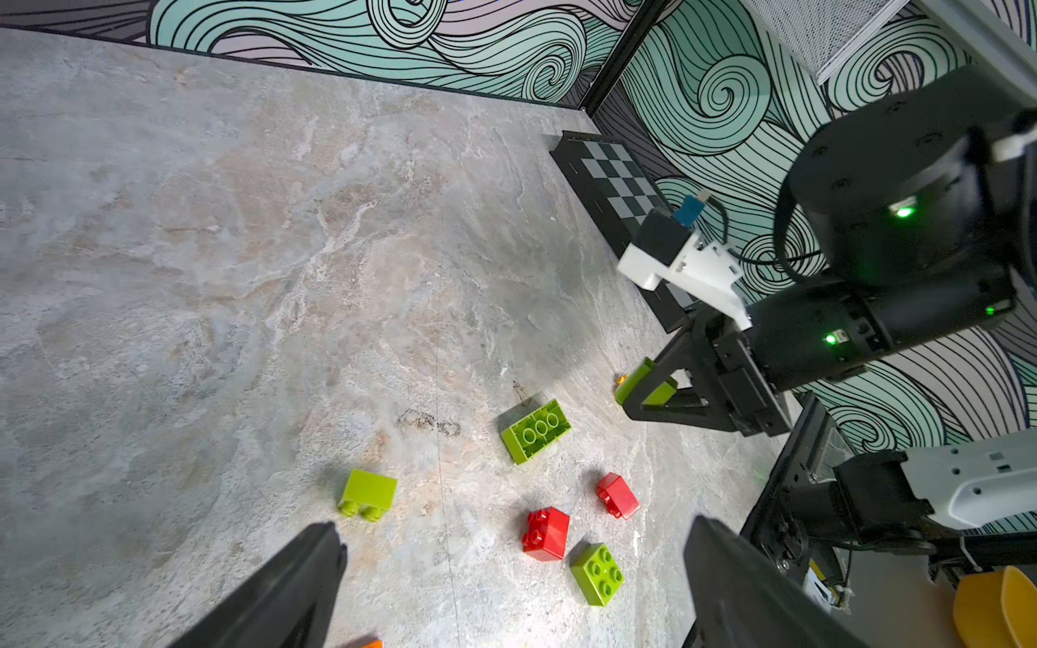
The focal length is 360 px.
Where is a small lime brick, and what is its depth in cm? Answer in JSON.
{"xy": [596, 570], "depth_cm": 30.6}
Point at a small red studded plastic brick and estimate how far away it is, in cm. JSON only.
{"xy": [545, 538], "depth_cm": 28.6}
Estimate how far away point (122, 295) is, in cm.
25.4
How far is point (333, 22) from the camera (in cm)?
45.3
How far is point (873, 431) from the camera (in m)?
0.646
